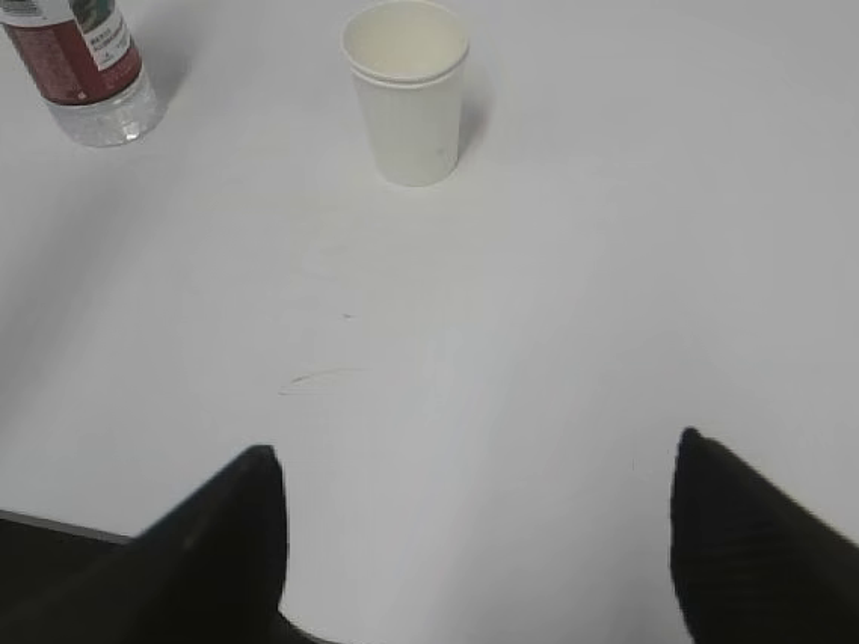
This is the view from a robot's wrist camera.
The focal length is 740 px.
**Should the hand be moved left or right to match up with the bottle?**
Left.

**Should the hand be moved left or right to match up with the cup?**
Left.

**how far forward along the gripper's axis is the cup relative to the finger tips
Roughly is fine.**
13 inches.

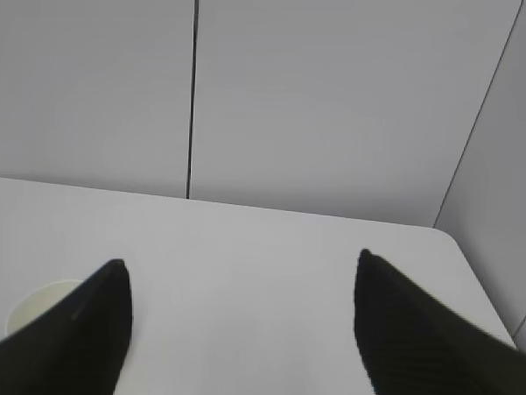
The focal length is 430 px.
**Should the hand be moved left or right to match up with the cup at (39, 301)?**
Left.

**how far forward along the gripper's axis is the cup at (39, 301) relative to the finger tips
Roughly is fine.**
6 inches.

